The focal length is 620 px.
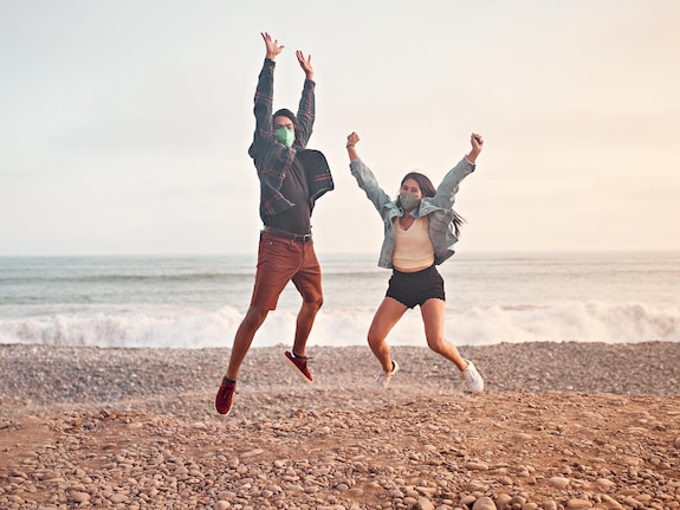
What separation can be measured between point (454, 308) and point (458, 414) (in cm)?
1850

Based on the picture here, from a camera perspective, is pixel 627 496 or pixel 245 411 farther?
pixel 245 411

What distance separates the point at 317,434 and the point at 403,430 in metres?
0.86

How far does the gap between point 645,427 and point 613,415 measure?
0.50 metres

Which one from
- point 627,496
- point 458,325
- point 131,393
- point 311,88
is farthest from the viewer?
point 458,325

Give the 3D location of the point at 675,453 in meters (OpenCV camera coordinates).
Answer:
(2.97, 1.75, 5.41)

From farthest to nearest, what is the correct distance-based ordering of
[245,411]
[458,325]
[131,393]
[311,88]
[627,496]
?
[458,325] → [131,393] → [245,411] → [311,88] → [627,496]

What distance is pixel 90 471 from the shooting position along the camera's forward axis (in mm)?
5528

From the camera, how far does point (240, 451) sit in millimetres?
5750

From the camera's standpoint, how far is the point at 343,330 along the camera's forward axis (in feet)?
62.0

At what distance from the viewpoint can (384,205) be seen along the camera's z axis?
5733 mm

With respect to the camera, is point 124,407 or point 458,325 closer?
point 124,407

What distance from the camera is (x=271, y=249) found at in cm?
516

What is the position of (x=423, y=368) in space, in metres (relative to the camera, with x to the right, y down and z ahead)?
(1.71, 2.31, 12.57)

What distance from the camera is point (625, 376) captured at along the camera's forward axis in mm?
11901

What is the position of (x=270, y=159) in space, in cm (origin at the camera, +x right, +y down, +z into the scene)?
(-59, -81, 521)

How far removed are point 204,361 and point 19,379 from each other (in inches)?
138

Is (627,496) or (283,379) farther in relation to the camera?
(283,379)

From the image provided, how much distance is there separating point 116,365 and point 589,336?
13223mm

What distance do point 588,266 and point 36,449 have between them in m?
45.8

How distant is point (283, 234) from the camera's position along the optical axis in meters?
5.17

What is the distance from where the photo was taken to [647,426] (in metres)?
6.12

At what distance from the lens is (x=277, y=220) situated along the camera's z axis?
5.19m
